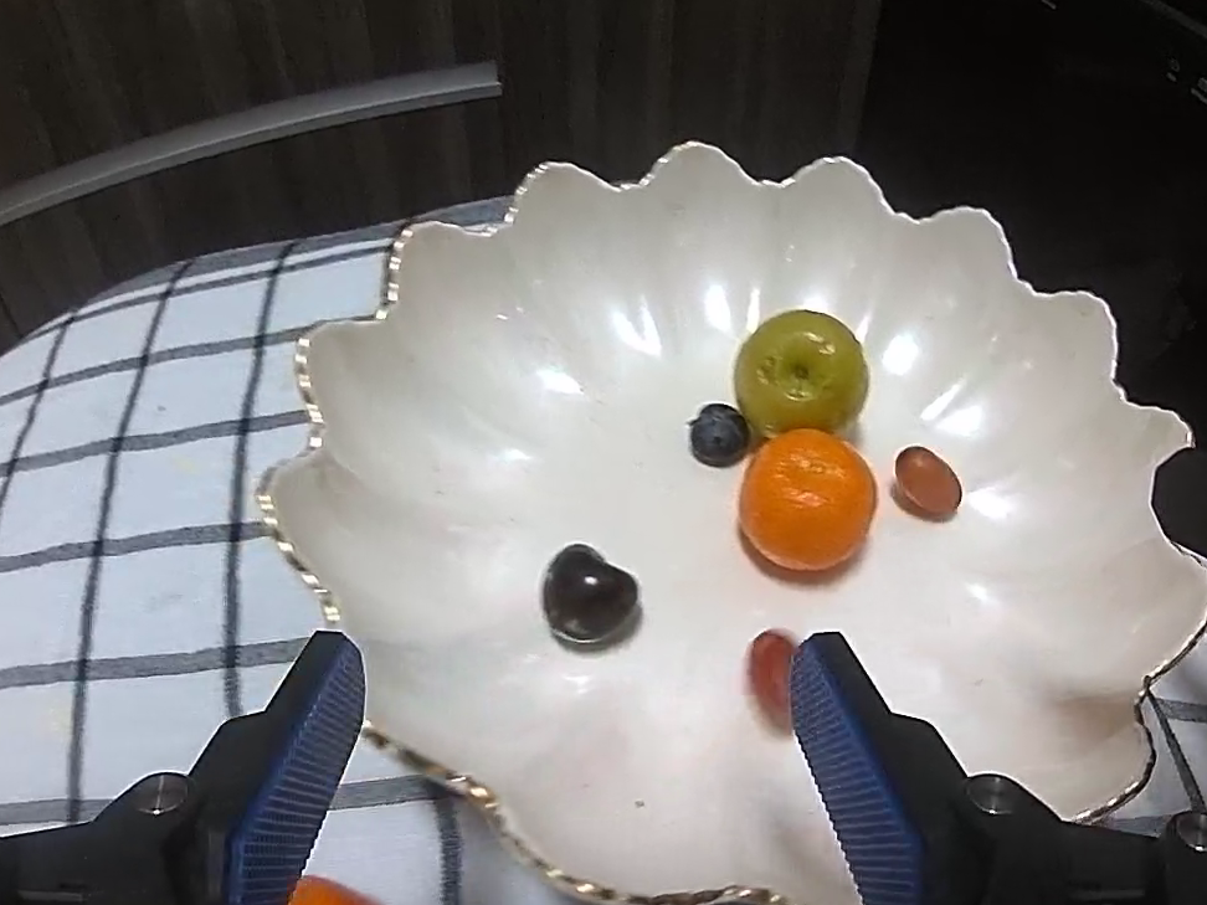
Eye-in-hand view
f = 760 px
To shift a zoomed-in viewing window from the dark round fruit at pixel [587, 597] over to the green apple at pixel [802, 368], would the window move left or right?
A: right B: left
A: right
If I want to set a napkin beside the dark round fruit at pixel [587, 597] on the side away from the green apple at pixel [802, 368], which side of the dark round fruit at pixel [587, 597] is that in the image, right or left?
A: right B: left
B: left
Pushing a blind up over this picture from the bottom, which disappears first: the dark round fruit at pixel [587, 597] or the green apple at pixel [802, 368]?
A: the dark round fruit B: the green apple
A: the dark round fruit
